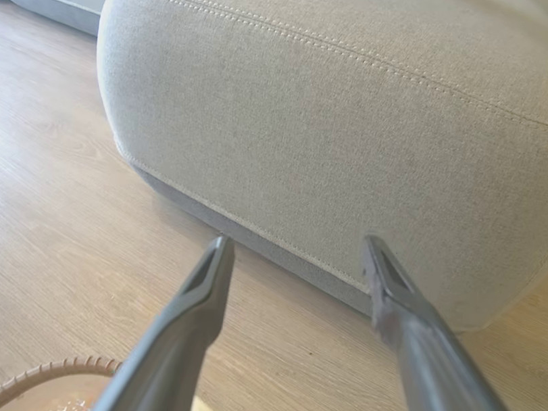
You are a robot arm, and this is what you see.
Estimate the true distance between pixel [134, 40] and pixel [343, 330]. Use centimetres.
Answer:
44.1 centimetres.
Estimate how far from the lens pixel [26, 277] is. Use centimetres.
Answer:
46.4 centimetres.
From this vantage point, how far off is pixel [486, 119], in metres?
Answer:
0.234 metres.
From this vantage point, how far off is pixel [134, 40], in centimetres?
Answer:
37.2 centimetres.
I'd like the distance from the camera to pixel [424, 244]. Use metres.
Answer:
0.290 metres.
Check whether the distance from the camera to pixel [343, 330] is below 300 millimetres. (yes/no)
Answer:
No.
